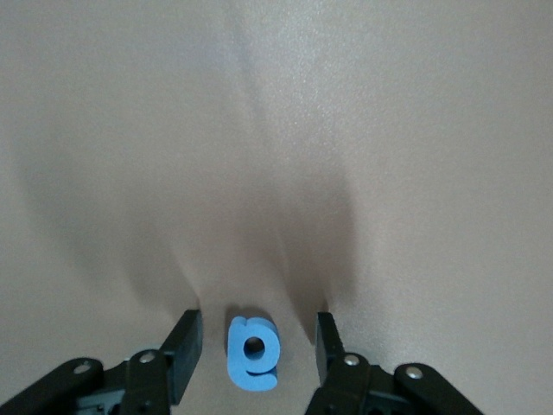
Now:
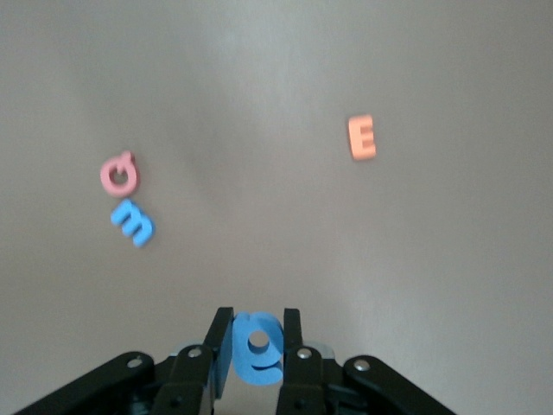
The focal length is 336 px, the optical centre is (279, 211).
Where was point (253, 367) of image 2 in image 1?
moved
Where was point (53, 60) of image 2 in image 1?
[120, 275]
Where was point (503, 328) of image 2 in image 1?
out of view
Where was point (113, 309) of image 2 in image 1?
out of view
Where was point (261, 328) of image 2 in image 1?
moved
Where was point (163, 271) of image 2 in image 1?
out of view
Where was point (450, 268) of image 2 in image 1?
out of view
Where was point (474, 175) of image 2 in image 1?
out of view
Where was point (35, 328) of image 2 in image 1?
out of view
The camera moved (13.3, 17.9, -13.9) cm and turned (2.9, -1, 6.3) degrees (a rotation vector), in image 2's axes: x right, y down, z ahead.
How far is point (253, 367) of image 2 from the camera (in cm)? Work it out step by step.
Match in image 1: it moved, so can't triangulate
Depth by eye ~ 14.7 cm
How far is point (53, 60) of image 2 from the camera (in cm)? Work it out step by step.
Match in image 1: (120, 275)
Lens distortion: small
Corrected for the turn = (120, 275) rotated by (-2.9, 1, -6.3) degrees = (134, 309)
Parallax in y = 309 - 60 = 249 px
Pixels from centre = 309 - 211 = 98 px
Depth = (focal length * move down - pixels from centre * move ahead) / parallax = (336 * 17.9 - 98 * (-13.9)) / 249 = (6014.4 - (-1362.2)) / 249 = 7376.6 / 249 = 29.6 cm
